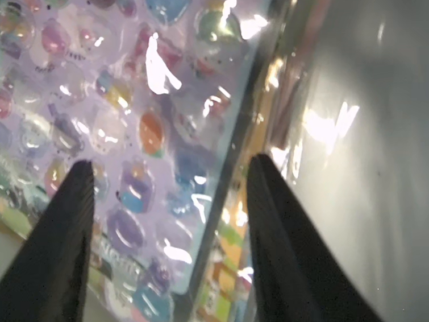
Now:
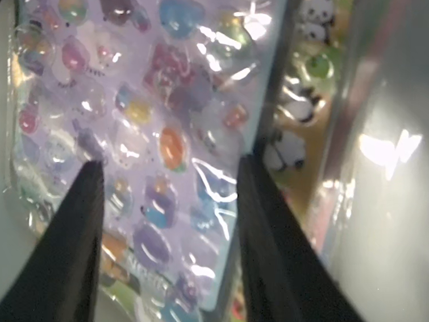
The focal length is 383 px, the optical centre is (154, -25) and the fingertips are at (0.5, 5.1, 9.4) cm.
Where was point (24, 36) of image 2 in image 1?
[2, 18]
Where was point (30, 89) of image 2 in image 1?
[5, 72]
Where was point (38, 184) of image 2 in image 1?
[9, 170]
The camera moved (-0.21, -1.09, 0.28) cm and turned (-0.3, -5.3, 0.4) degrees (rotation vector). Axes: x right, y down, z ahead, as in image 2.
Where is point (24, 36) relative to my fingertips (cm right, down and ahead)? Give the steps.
Match in image 1: (2, 18)
Lens distortion: small, but non-square pixels can throw off triangulation
Depth by eye ≈ 14.0 cm
Right of the camera = (x - centre x) · depth / focal length = (24 - 154) · 14.0 / 383 = -4.8 cm
Down from the camera = (y - centre y) · depth / focal length = (36 - (-25)) · 14.0 / 383 = 2.2 cm
From the fingertips = (right, down, depth) - fingertips = (-4.8, 2.2, 14.0) - (0.5, 5.1, 9.4) = (-5.3, -2.9, 4.6) cm
Would closing now pinch that exact spot? no
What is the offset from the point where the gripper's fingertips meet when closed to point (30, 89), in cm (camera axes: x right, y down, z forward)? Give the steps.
Match in image 1: (5, 72)
Lens distortion: small, but non-square pixels can throw off triangulation
Depth by eye ≈ 14.3 cm
Right of the camera ≈ -4.7 cm
Down from the camera ≈ 4.0 cm
From the fingertips = (right, down, depth) - fingertips = (-4.7, 4.0, 14.3) - (0.5, 5.1, 9.4) = (-5.2, -1.1, 4.9) cm
Would closing now pinch that exact spot? no
